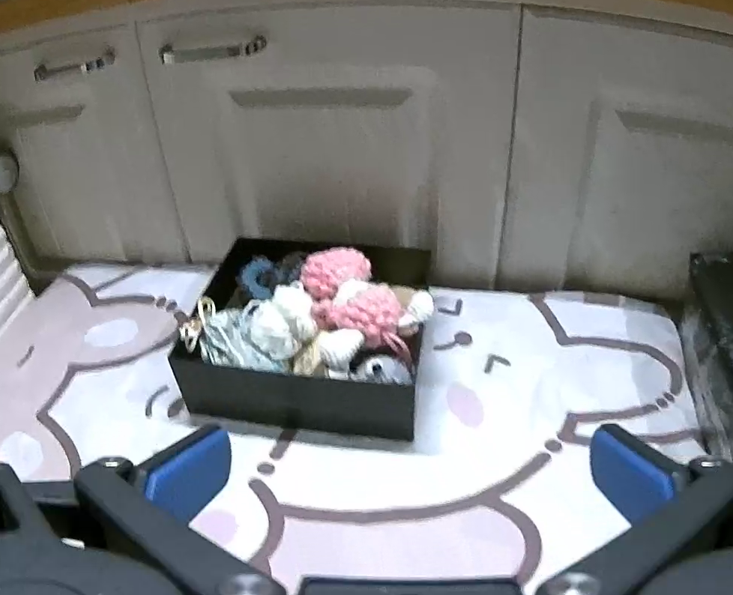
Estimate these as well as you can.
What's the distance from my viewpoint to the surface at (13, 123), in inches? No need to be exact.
21 in.
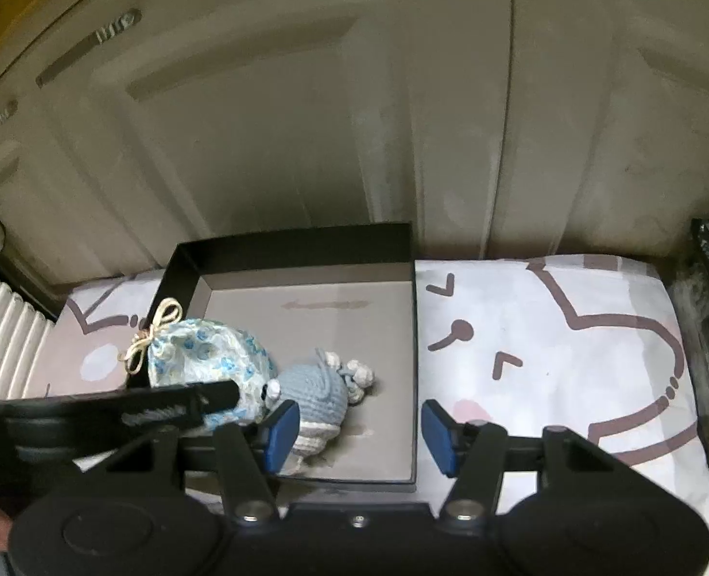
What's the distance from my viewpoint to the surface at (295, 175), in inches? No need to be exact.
10 in.
